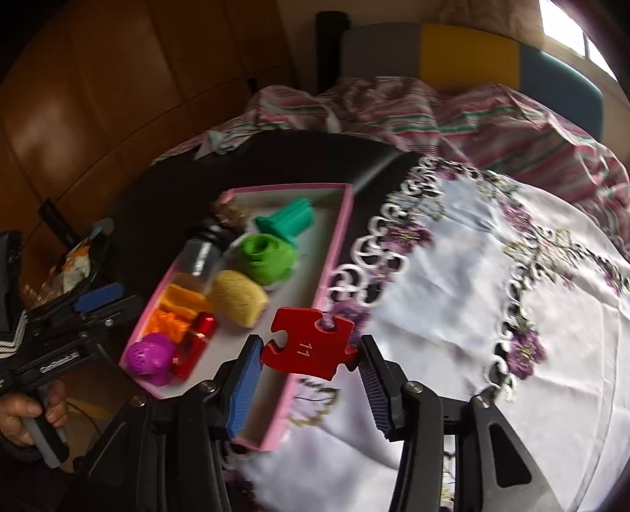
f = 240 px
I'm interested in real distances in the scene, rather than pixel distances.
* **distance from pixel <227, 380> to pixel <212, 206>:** 25 cm.
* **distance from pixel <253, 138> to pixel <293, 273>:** 52 cm.
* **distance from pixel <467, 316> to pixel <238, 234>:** 27 cm.
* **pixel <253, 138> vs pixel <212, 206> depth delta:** 31 cm.
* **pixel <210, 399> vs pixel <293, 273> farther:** Pixel <293, 273>.
